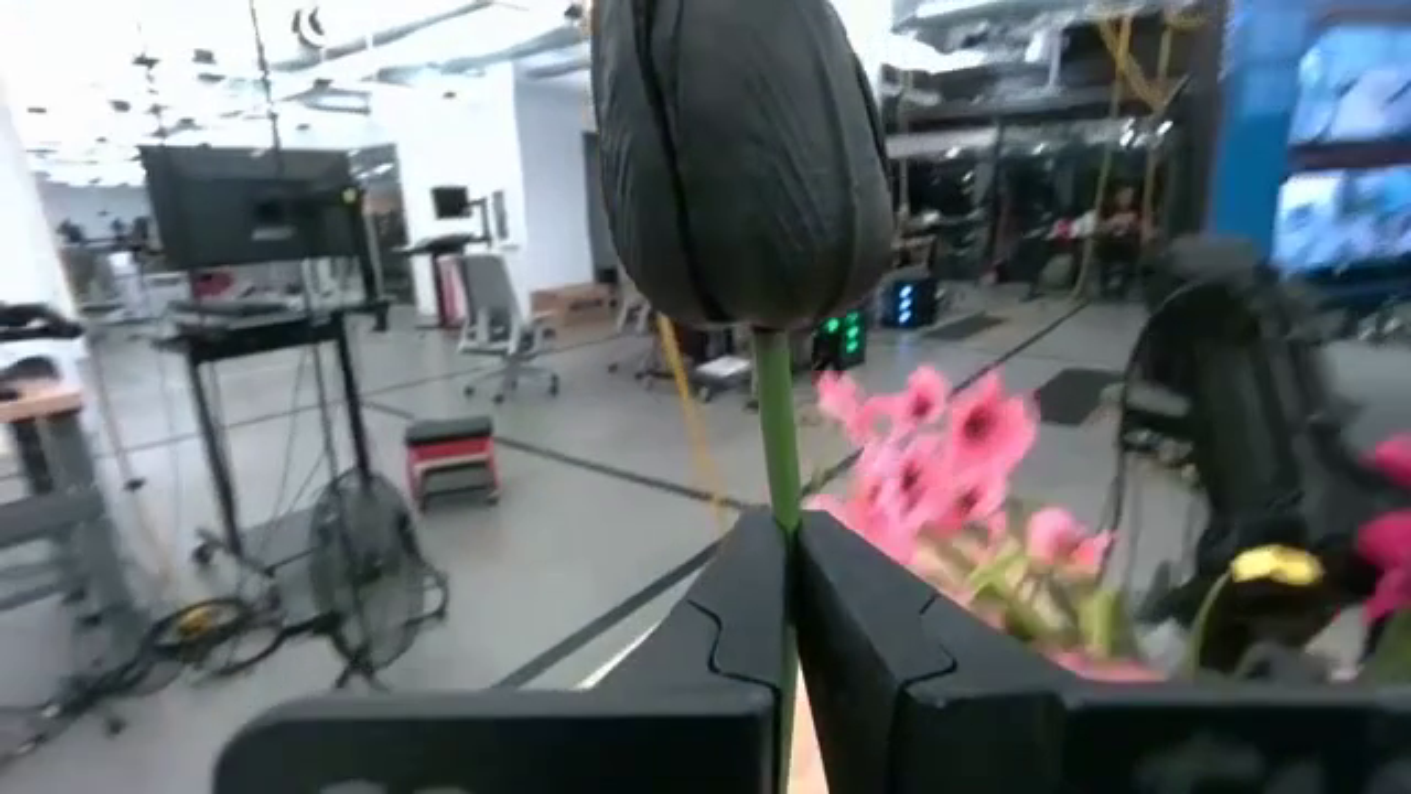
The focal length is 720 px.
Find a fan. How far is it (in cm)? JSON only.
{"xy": [369, 570], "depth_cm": 200.0}
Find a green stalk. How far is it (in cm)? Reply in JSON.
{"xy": [785, 466], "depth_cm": 10.2}
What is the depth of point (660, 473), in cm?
338.4
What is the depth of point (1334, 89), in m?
0.835
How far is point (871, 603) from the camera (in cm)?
7.3
